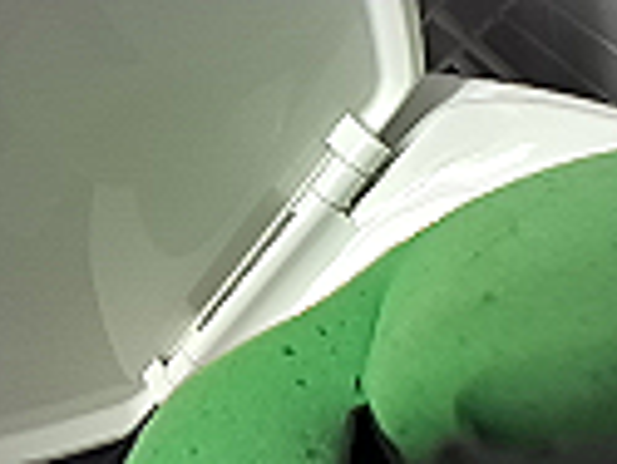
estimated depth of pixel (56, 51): 6.5 in
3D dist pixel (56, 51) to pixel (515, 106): 7.8 in
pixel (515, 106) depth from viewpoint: 8.1 in
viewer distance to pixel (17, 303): 8.5 in
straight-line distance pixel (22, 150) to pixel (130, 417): 7.4 in
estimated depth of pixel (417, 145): 9.1 in
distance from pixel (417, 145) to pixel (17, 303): 8.6 in
